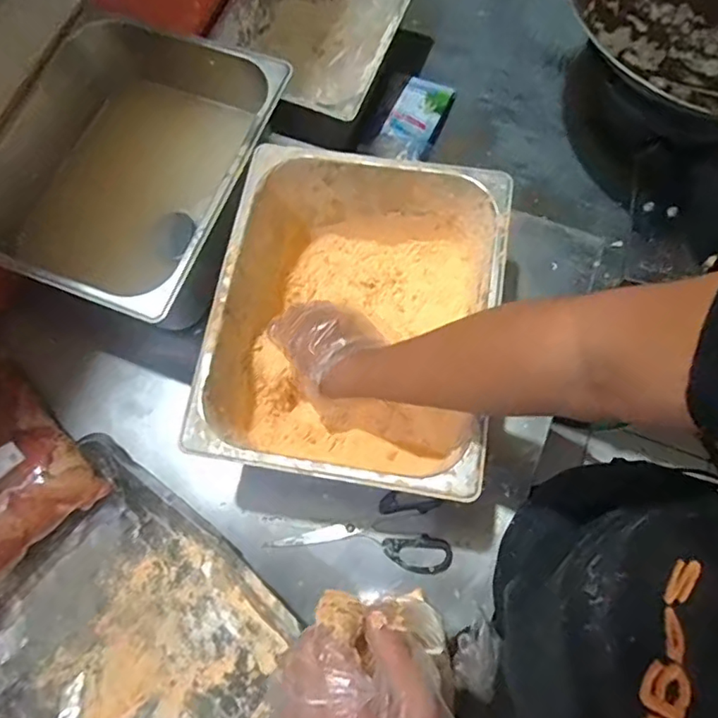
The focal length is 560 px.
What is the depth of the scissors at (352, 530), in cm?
60.2
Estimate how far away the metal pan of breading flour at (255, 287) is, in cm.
58.8
